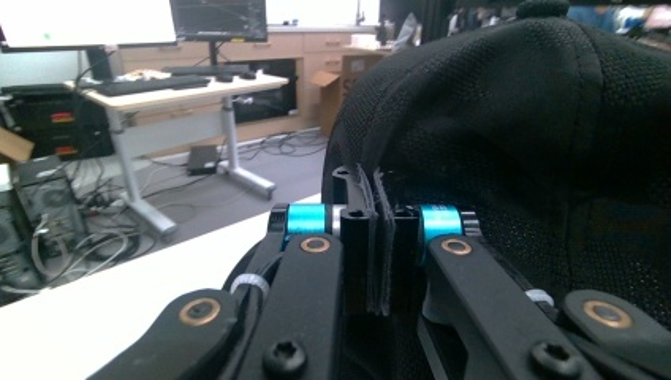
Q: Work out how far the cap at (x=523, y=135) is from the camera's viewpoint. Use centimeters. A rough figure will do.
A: 13 cm
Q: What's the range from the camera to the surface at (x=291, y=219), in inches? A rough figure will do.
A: 4 in
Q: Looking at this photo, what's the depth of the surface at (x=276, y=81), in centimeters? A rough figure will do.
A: 163 cm
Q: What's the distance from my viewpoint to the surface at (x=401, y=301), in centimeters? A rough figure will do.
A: 10 cm
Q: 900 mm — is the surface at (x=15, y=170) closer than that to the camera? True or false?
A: false
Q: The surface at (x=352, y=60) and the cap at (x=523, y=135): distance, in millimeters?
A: 2448 mm
